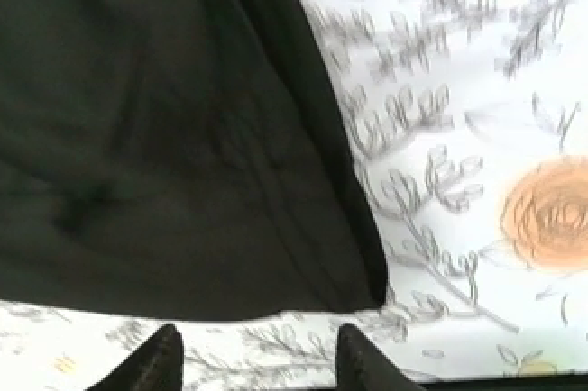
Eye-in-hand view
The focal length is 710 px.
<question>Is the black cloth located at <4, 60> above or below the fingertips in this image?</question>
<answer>above</answer>
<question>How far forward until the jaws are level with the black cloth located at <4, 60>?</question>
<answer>about 8.1cm</answer>
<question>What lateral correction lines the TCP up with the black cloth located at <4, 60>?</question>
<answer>left 6.9cm</answer>
